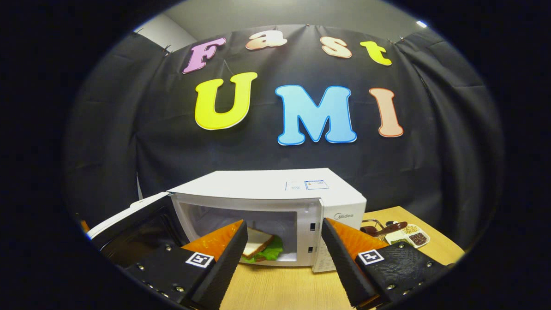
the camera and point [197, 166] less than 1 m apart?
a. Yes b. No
a
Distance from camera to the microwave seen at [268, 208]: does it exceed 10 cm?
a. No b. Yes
b
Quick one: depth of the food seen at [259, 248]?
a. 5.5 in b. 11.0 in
b
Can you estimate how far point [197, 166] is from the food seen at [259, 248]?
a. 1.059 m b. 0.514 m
b
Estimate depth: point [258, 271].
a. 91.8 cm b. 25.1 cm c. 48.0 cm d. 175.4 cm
b
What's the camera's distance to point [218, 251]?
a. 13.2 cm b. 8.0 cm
b
